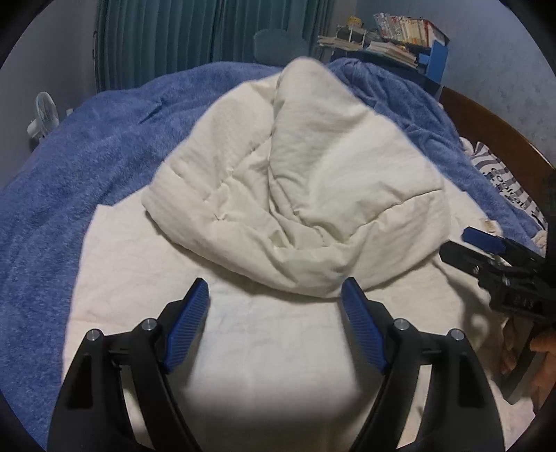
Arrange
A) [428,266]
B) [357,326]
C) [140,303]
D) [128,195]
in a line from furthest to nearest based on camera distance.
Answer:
[128,195], [428,266], [140,303], [357,326]

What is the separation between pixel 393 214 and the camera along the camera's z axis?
4.84 inches

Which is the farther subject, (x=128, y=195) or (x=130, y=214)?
(x=128, y=195)

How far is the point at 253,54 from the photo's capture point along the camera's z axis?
2.853 ft

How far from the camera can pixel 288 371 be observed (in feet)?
0.298

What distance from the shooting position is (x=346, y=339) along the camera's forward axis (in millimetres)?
104

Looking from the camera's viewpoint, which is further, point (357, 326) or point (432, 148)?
point (432, 148)

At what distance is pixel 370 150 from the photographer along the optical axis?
0.513 ft

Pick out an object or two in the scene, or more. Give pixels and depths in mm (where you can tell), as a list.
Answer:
- wooden headboard (486, 128)
- striped pillow (500, 177)
- small white fan (43, 114)
- cream quilted garment (295, 194): 124 mm
- blue fleece blanket (69, 180)

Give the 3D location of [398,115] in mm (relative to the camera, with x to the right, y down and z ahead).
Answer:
(409, -380, 562)

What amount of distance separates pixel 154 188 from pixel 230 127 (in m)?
0.077

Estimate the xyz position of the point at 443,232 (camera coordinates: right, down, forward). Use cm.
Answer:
(13.2, 0.3, 13.2)

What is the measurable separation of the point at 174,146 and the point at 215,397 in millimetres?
324

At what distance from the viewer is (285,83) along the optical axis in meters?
0.163

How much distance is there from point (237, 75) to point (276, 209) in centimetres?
59.4

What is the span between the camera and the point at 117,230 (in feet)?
0.531

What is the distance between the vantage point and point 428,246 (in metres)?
0.125

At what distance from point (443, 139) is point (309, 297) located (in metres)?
0.685
